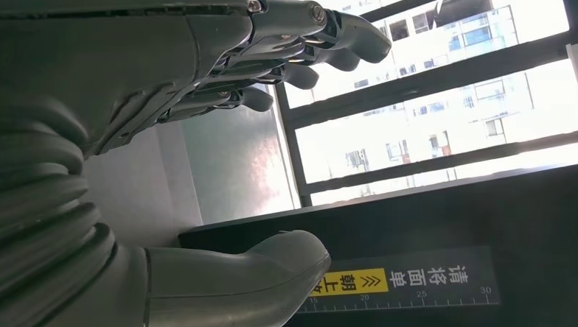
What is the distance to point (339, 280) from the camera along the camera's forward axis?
26.5cm

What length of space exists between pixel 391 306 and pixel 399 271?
0.030 metres

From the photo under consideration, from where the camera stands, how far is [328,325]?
0.888 feet

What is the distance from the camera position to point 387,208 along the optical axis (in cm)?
24.9

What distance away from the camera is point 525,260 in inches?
8.46

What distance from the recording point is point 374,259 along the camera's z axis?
254mm

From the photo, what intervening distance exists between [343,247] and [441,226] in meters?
0.079

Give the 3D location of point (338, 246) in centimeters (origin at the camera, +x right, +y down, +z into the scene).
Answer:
(4.1, 7.0, 26.5)

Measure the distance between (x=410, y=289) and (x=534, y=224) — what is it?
0.099 metres

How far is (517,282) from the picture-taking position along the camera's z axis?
21.7 centimetres

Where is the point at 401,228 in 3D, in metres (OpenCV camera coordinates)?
(0.088, 0.051, 0.245)

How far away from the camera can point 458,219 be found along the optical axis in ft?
0.754

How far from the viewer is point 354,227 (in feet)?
0.850

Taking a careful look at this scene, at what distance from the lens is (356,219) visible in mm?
259

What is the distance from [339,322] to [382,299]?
43 mm

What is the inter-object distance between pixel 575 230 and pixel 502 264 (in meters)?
0.050

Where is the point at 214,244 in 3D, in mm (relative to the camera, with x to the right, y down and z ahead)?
(-72, 79, 313)

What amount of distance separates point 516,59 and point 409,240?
84.49 inches
